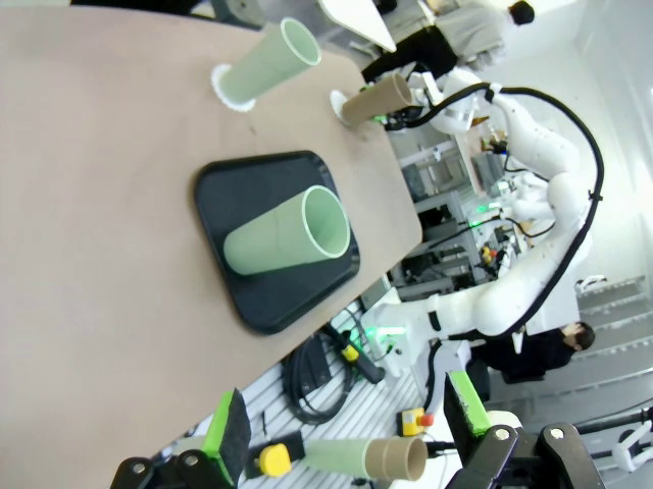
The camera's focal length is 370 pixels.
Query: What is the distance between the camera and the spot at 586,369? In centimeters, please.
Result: That's 297 cm.
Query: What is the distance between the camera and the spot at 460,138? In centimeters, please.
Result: That's 202 cm.
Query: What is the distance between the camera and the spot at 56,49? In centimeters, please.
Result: That's 34 cm.
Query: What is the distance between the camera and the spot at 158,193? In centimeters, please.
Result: That's 44 cm.
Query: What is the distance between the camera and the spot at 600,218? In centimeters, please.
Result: That's 331 cm.
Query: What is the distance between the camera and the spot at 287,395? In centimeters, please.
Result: That's 72 cm.
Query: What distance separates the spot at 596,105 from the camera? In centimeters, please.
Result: About 309 cm.
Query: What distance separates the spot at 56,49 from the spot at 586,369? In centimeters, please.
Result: Just about 423 cm.
